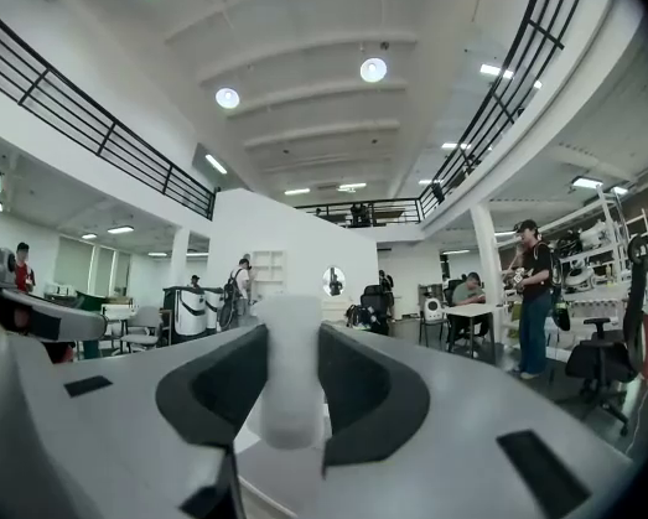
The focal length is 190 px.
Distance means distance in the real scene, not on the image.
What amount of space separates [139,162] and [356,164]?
651.8 cm

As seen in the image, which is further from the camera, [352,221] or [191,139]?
[352,221]

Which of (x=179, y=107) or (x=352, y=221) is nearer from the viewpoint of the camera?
(x=179, y=107)

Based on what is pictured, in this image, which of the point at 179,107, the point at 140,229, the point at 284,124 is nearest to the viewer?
the point at 179,107

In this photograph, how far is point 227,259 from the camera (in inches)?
146.27

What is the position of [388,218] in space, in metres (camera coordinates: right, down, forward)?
(1.944, -1.187, 5.438)

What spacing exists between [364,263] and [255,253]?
85.89 inches

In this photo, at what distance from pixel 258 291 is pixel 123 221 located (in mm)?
3650

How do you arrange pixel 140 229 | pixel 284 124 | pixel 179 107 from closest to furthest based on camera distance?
pixel 179 107 < pixel 140 229 < pixel 284 124

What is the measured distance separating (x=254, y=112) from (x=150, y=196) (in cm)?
371.8

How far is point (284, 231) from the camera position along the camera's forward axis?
3.727m

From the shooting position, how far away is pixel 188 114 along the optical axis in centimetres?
273.4

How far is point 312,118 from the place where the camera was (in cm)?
447.8

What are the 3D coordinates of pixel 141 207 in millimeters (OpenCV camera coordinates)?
(-2896, -765, 2081)

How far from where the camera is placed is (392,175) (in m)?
6.390

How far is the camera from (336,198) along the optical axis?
27.265 ft

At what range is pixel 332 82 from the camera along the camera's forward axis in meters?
3.420

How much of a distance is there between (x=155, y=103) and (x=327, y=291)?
200.15 inches

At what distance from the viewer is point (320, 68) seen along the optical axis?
3039 millimetres

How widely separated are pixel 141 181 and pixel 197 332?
2.718 meters

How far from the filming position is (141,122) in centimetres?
183.3

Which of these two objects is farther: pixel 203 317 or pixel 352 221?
pixel 352 221

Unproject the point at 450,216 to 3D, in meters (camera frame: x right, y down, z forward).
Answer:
(2.606, -0.816, 3.464)
